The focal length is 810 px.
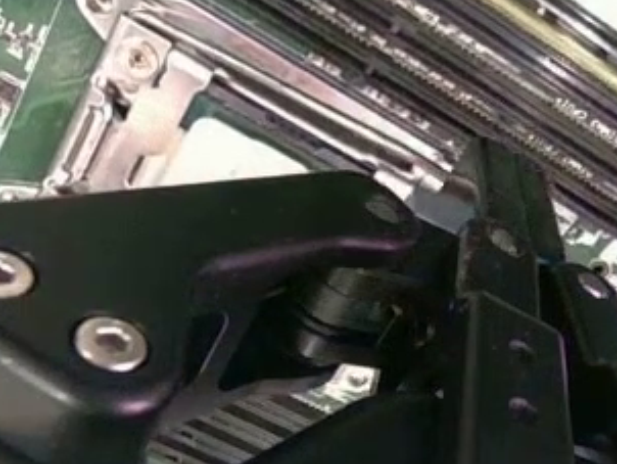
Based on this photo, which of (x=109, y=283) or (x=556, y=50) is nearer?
(x=109, y=283)

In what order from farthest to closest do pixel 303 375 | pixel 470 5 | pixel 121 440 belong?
pixel 470 5 → pixel 303 375 → pixel 121 440

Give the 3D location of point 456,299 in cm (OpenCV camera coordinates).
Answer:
(1.9, 0.9, 10.4)

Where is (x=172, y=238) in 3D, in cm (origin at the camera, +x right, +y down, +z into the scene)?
(-1.5, 0.1, 9.3)

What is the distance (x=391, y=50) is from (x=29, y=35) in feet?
0.252

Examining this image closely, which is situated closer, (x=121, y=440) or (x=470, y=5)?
(x=121, y=440)

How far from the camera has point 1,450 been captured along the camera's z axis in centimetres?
7.6

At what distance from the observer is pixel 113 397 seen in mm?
72

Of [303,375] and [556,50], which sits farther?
[556,50]

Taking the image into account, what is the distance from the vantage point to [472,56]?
16.8 cm

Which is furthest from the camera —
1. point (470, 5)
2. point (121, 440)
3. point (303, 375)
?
point (470, 5)

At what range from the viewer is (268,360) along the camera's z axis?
11.1 centimetres

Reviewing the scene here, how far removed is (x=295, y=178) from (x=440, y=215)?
0.034 m

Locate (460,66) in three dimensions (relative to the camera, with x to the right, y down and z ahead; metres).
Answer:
(0.032, -0.035, 0.168)

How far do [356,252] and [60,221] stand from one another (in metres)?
0.037

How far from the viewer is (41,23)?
18.1cm

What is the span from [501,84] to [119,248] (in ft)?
0.345

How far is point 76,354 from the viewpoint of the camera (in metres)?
0.074

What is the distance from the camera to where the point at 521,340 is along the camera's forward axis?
3.72 inches

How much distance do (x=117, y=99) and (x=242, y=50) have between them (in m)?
0.030

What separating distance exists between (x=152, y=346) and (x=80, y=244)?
0.015 meters

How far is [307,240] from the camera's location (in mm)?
103

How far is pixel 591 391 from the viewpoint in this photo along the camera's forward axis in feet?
0.335
